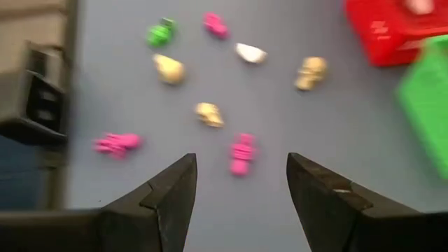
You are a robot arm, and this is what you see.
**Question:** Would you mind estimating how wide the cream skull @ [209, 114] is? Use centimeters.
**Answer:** 2.0 cm.

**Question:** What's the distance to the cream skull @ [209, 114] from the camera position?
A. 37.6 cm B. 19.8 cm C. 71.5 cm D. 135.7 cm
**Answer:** B

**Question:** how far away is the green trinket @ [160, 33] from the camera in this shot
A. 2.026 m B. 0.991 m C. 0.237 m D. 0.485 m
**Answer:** C

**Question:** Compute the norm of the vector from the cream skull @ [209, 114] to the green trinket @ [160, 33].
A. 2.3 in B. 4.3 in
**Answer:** B

